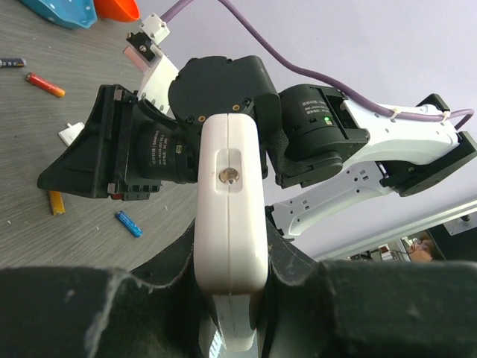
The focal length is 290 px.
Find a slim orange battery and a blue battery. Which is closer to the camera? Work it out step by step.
Slim orange battery: pixel (32, 77), depth ≈ 33.0 cm
Blue battery: pixel (121, 216), depth ≈ 37.1 cm
Compare the depths: 33.0 < 37.1
Closer to the camera: slim orange battery
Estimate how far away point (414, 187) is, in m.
0.418
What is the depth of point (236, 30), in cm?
77.3
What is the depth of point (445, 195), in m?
0.784
